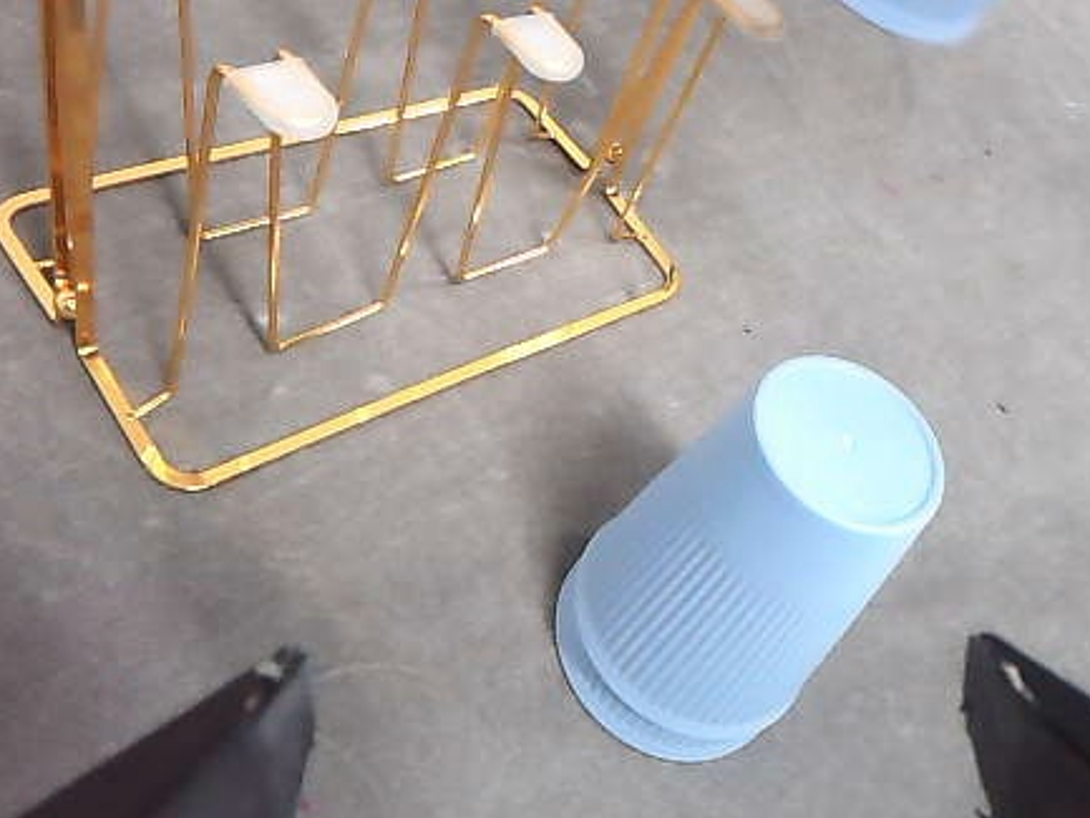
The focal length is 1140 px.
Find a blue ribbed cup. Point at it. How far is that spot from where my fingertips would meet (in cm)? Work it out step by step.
Where the fingertips would meet: pixel (649, 676), depth ≈ 12.3 cm
Blue ribbed cup: pixel (708, 600), depth ≈ 31.4 cm
Ahead = object depth - fingertip depth = 31.4 - 12.3 = 19.1 cm
Right of the fingertips ≈ 1.8 cm
Down from the fingertips ≈ 2.5 cm
Straight-line distance = √(ahead² + right² + down²) = √(19.1² + 1.8² + 2.5²) = 19.3 cm
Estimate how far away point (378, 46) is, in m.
0.509
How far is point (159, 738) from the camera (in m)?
0.100
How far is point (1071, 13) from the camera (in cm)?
77.8
